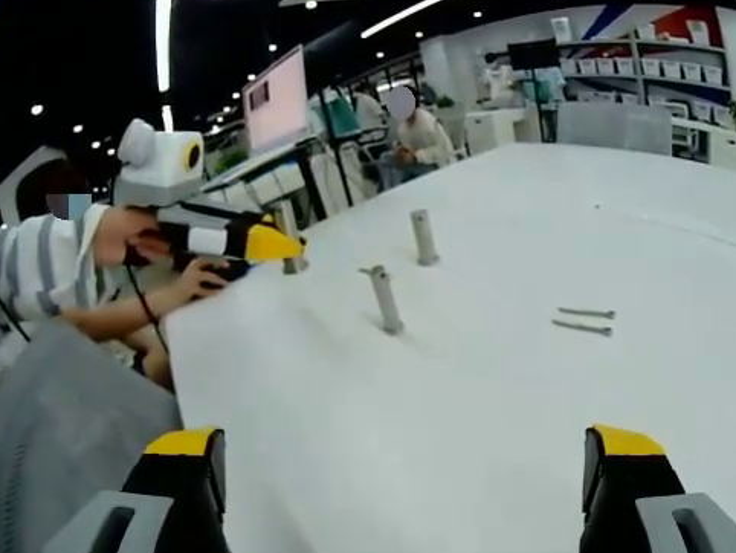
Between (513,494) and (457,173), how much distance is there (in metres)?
0.752

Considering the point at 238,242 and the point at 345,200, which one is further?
the point at 345,200

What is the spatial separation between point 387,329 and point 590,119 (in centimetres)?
105.4

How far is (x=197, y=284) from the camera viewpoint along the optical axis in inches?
19.71

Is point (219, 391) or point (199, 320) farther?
point (199, 320)

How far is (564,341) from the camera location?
0.214m

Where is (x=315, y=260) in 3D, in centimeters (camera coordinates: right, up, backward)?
(-8.1, 2.5, -49.6)

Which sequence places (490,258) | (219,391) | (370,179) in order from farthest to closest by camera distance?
1. (370,179)
2. (490,258)
3. (219,391)

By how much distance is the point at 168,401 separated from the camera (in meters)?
0.284

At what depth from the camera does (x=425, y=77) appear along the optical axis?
5107 millimetres

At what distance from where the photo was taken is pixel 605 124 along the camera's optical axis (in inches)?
29.83

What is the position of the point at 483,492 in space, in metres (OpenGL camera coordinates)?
(0.060, -0.117, -0.139)

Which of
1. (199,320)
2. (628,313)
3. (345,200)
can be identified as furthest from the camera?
(345,200)

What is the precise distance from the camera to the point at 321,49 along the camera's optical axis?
65.60 inches

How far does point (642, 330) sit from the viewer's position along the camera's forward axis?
0.188m

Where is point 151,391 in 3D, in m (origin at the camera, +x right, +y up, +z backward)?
(-0.233, -0.118, -0.272)

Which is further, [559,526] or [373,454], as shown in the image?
[373,454]

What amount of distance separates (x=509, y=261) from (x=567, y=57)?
5376 mm

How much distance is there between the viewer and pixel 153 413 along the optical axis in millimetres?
247

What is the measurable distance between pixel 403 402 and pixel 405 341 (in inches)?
2.68

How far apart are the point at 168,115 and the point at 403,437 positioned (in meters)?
5.967

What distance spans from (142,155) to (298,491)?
0.910 feet

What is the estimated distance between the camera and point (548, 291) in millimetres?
272
